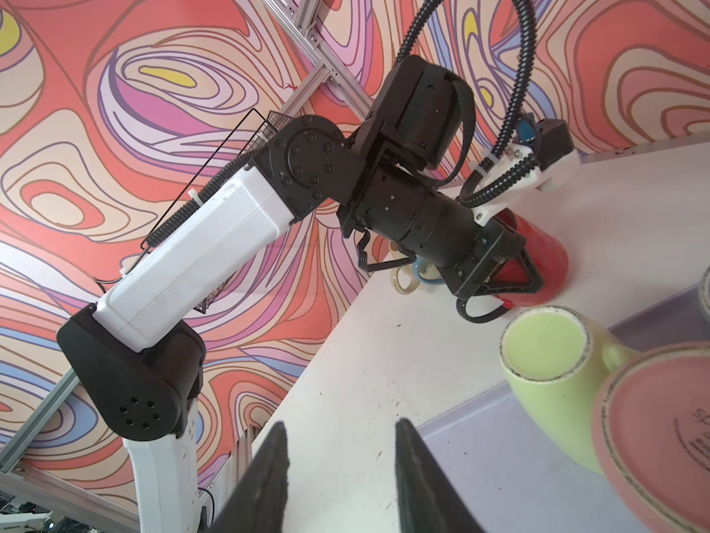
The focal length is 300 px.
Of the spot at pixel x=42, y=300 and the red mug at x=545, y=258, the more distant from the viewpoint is the spot at pixel x=42, y=300.
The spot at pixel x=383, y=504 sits 13.4 inches from the camera.
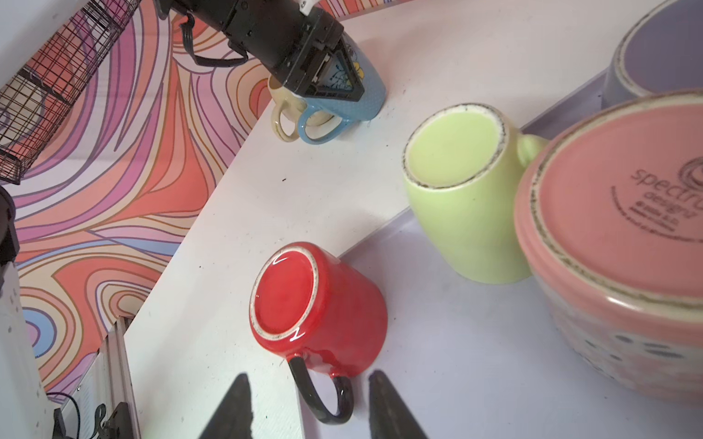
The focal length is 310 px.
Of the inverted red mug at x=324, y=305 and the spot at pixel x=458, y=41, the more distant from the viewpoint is the spot at pixel x=458, y=41.
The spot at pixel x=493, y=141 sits 6.8 inches from the camera.
